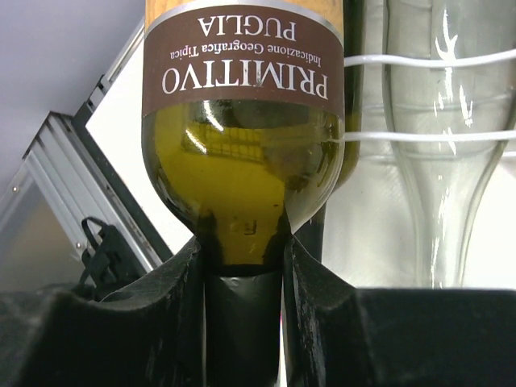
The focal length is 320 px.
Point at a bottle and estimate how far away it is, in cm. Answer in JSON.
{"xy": [243, 104], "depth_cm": 8.4}
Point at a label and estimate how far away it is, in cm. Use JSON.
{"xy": [243, 50], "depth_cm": 8.4}
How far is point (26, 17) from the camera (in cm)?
33.6
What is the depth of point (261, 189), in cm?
9.2
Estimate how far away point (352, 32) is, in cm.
22.1
